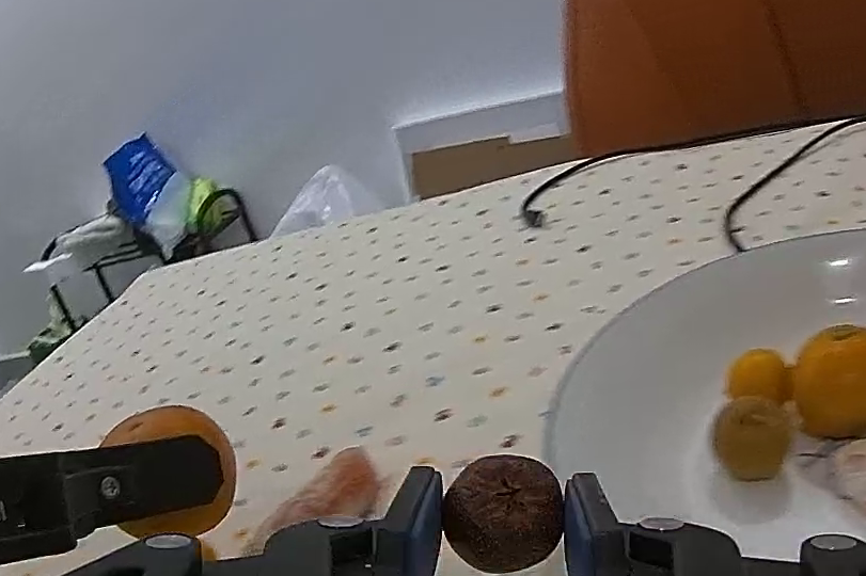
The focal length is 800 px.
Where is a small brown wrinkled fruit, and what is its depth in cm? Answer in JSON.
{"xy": [502, 527], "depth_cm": 12.3}
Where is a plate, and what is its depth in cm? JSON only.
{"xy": [657, 340], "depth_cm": 29.6}
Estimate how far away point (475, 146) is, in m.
1.810
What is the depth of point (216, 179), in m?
2.021
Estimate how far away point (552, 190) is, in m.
0.567
